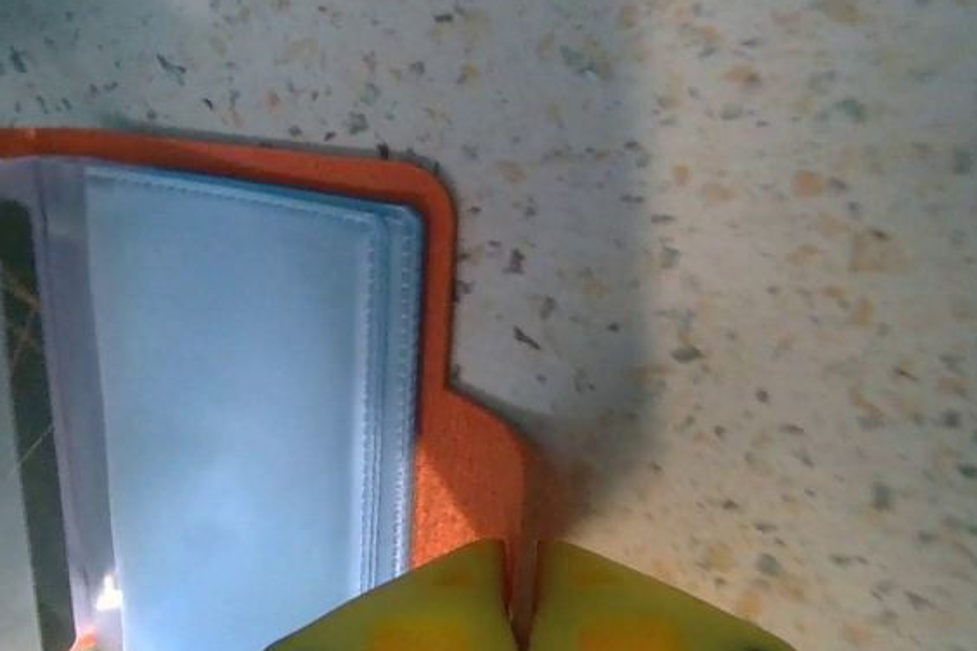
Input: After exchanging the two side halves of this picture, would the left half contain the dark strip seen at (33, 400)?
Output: No.
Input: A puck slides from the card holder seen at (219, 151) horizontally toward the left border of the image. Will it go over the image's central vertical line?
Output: No.
